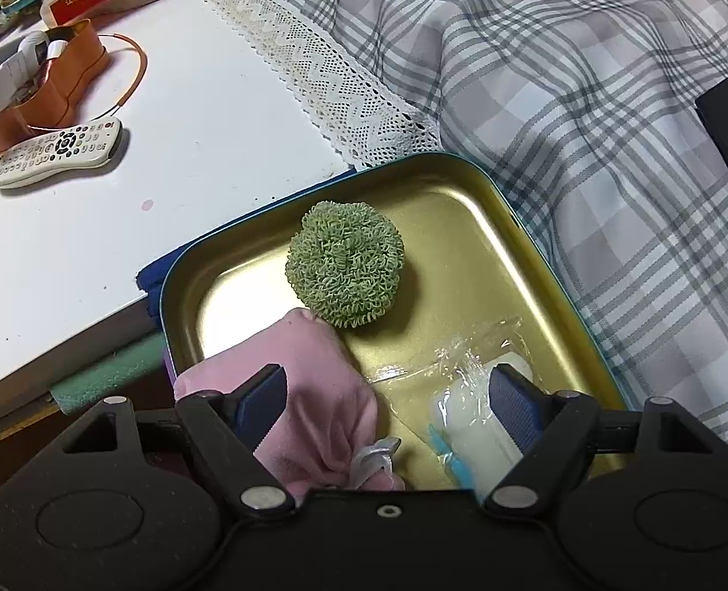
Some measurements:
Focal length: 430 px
Please tell me the depth of the pink drawstring pouch at (318, 403) as seen from the camera. [inches] Roughly 6.9 in.
Taking depth into account, what's the distance between the remote at (56, 151) and the white table at (130, 186) in inches? 3.8 in or so.
Please compare the remote at (56, 151) and the wrapped white sponge brush at (478, 414) and say which is nearer to the camera. The wrapped white sponge brush sits closer.
What depth would a depth sensor at the camera report for the orange tin at (50, 87) in inches? 11.5 in, roughly.
How much distance lies between the pink drawstring pouch at (318, 403) and the orange tin at (50, 87), point to point in inches? I'd say 15.5 in.
Based on this photo, what's the distance between the green scrubber ball at (344, 262) and point (167, 119) in inches? About 9.7 in, straight-line.
Who's closer to the camera, the teal-rimmed gold tin tray at (507, 220) or the white table at (130, 186)? The teal-rimmed gold tin tray, by the look of it.
